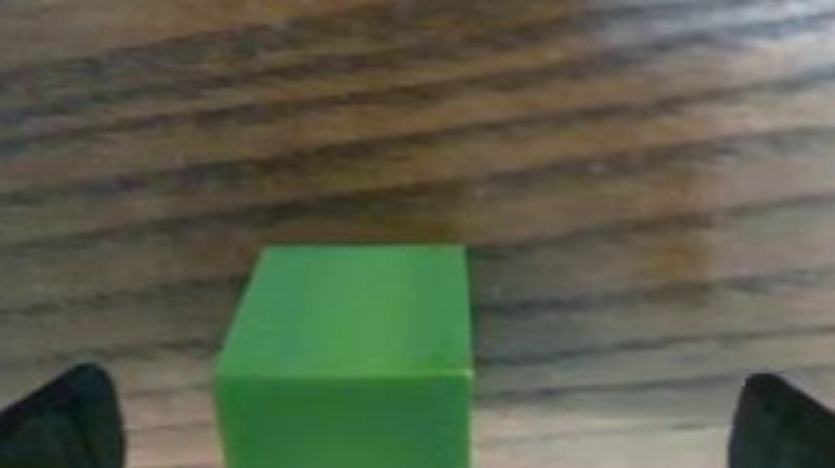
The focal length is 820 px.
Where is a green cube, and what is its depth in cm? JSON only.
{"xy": [345, 354], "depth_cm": 8.4}
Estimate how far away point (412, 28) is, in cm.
9.3
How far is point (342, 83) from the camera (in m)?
0.096
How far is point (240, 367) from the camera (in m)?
0.082
